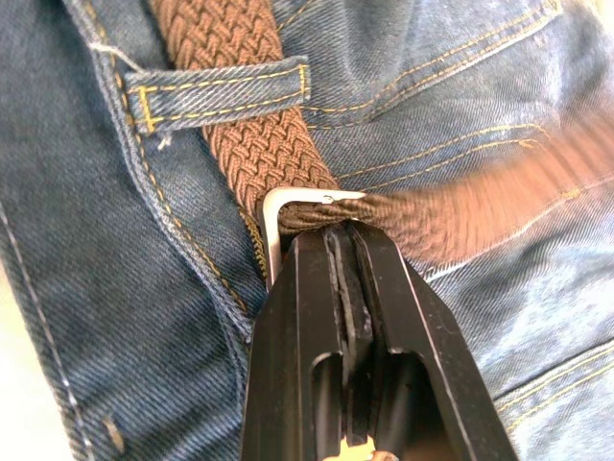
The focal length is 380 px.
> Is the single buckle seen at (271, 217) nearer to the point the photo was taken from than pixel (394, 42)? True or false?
True
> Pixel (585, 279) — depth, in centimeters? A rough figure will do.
14cm
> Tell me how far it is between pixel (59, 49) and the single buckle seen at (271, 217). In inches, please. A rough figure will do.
2in
